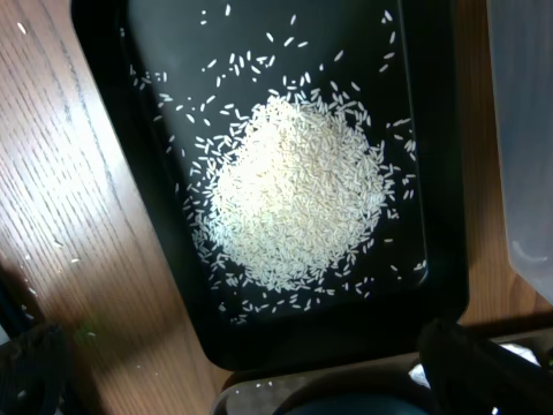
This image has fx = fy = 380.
The separation between the fingertips and the black tray seen at (139, 35) measures 0.199 metres.
